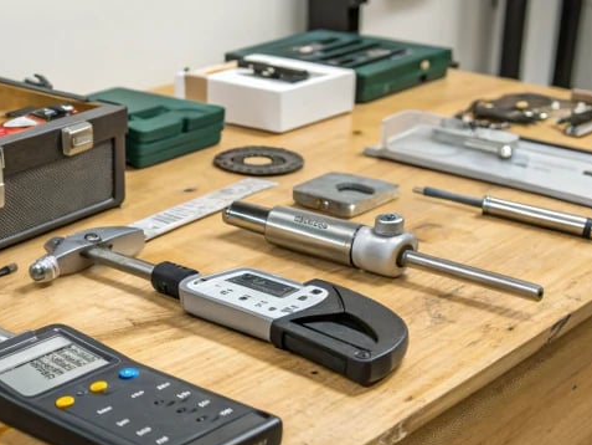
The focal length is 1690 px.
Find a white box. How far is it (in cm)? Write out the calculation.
Position in the image: (271, 92)
Opposite edges: (175, 88), (353, 96)
Size in the image = √((353 - 175)² + (96 - 88)²) = 178 px
Actual size ≈ 14.5 cm
Depth = focal length × actual size / size in the image = 1690 × 14.5 / 178 = 137.7 cm
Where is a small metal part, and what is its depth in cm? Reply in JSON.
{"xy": [535, 216], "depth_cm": 113.7}
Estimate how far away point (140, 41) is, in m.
1.519
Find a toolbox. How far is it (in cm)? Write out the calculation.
Position in the image: (363, 60)
Opposite edges: (228, 52), (444, 70)
Size in the image = √((444 - 228)² + (70 - 52)²) = 217 px
Actual size ≈ 19.2 cm
Depth = focal length × actual size / size in the image = 1690 × 19.2 / 217 = 149.5 cm
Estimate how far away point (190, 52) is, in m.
1.578
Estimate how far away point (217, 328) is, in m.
1.013
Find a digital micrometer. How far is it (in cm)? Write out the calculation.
Position in the image: (253, 305)
Opposite edges: (49, 241), (402, 349)
Size in the image = √((402 - 49)² + (349 - 241)²) = 369 px
Actual size ≈ 21.8 cm
Depth = focal length × actual size / size in the image = 1690 × 21.8 / 369 = 99.8 cm
